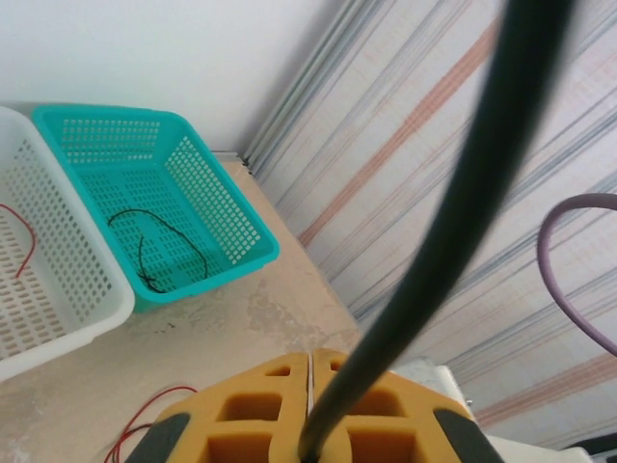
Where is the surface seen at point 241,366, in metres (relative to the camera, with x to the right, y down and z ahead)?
(-0.097, 0.210, 0.575)

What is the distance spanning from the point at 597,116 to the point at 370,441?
0.693m

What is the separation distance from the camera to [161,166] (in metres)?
0.738

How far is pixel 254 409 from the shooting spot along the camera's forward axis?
0.073 m

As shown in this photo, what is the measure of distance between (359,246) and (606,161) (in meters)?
0.460

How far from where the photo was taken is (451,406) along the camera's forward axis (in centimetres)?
6.4

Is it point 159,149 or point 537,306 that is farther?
point 159,149

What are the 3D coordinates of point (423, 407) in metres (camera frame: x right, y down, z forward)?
(0.020, 0.030, 0.063)

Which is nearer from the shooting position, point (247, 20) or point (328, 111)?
point (247, 20)

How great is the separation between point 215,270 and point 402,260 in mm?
384

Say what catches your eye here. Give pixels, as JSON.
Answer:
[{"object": "black cable", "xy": [453, 193]}]

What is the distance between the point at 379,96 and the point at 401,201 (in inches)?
8.54

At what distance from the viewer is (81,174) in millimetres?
621

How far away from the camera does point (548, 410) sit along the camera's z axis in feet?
2.166

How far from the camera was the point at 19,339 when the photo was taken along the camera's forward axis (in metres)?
0.425

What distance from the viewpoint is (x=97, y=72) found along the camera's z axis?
2.031ft

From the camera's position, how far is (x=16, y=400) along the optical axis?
15.56 inches

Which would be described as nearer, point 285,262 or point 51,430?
point 51,430
